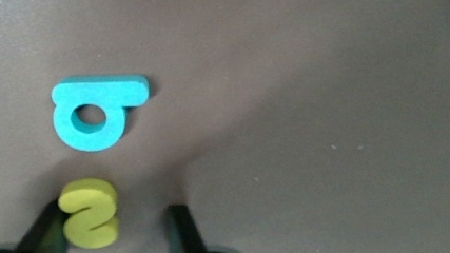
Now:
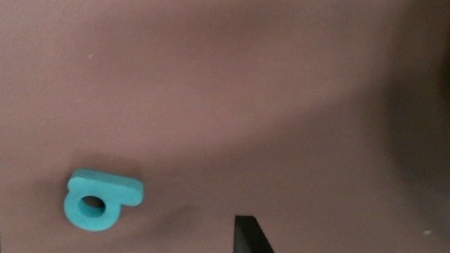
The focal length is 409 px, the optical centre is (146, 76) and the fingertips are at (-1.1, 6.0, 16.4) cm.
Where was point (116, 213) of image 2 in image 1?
[120, 120]
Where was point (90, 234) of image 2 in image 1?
[91, 155]
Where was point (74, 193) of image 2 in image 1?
[63, 105]
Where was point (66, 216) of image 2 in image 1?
[60, 137]
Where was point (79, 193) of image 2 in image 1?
[69, 104]
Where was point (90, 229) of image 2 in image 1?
[91, 149]
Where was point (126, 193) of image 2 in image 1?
[128, 90]
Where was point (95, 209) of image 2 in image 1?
[94, 124]
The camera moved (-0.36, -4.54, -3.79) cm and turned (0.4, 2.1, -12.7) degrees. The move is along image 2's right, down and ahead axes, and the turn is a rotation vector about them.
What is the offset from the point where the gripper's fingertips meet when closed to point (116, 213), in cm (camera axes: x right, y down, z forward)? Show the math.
Match in image 1: (120, 120)
Lens distortion: small
Corrected for the turn = (120, 120) rotated by (-0.4, -2.1, 12.7) degrees = (96, 115)
Shift in y = 115 − 213 = -98 px
Pixels from centre = 115 − 76 = 39 px
Depth = (focal length × move down − pixels from centre × move ahead) ÷ shift = (409 × (-4.54) − 39 × (-3.79)) ÷ (-98) = (-1856.86 − (-147.81)) ÷ (-98) = -1709.05 ÷ (-98) = 17.4 cm
Right of the camera = (x − centre x) × depth ÷ focal length = (116 − 146) × 17.4 ÷ 409 = -1.3 cm
Down from the camera = (y − centre y) × depth ÷ focal length = (213 − 76) × 17.4 ÷ 409 = 5.8 cm
From the fingertips = (right, down, depth) − fingertips = (-1.3, 5.8, 17.4) − (-1.1, 6.0, 16.4) = (-0.2, -0.2, 1.0) cm
Between the fingers? maybe
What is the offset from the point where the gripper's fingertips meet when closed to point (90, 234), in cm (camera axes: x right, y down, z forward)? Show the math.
Match in image 1: (91, 155)
Lens distortion: small
Corrected for the turn = (91, 155) rotated by (-0.4, -2.1, 12.7) degrees = (59, 143)
Shift in y = 143 − 234 = -91 px
Pixels from centre = 143 − 76 = 67 px
Depth = (focal length × move down − pixels from centre × move ahead) ÷ shift = (409 × (-4.54) − 67 × (-3.79)) ÷ (-91) = (-1856.86 − (-253.93)) ÷ (-91) = -1602.93 ÷ (-91) = 17.6 cm
Right of the camera = (x − centre x) × depth ÷ focal length = (90 − 146) × 17.6 ÷ 409 = -2.4 cm
Down from the camera = (y − centre y) × depth ÷ focal length = (234 − 76) × 17.6 ÷ 409 = 6.8 cm
From the fingertips = (right, down, depth) − fingertips = (-2.4, 6.8, 17.6) − (-1.1, 6.0, 16.4) = (-1.3, 0.8, 1.2) cm
Between the fingers? maybe
